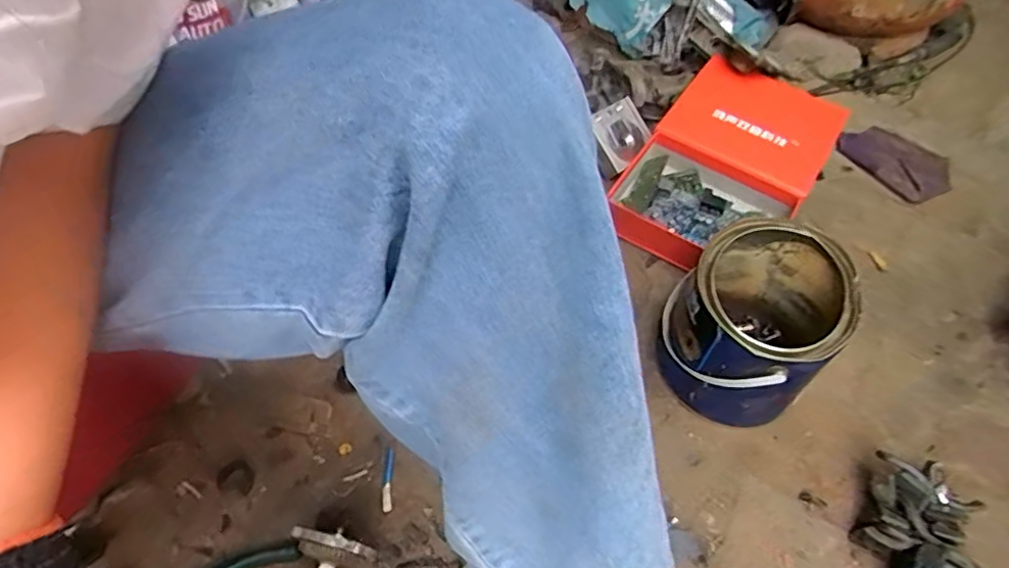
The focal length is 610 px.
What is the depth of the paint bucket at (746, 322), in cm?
62.1
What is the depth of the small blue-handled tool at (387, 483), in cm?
60.2
